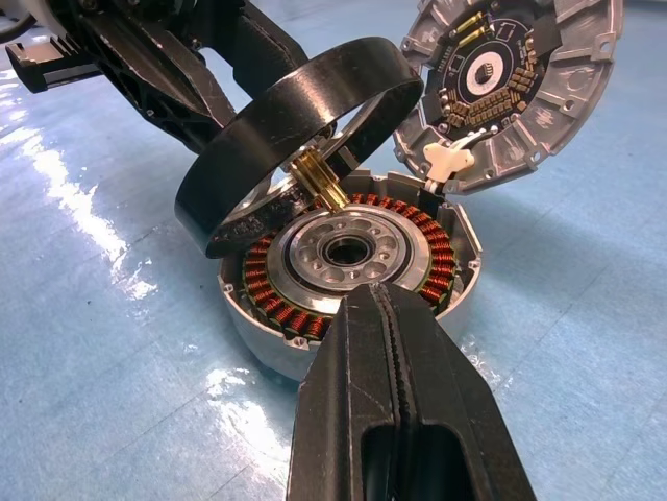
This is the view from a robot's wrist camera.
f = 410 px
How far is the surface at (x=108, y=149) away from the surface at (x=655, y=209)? around 0.339 m
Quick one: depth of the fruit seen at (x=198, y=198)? This photo doesn't show any fruit.
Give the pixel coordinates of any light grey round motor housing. (x=354, y=265)
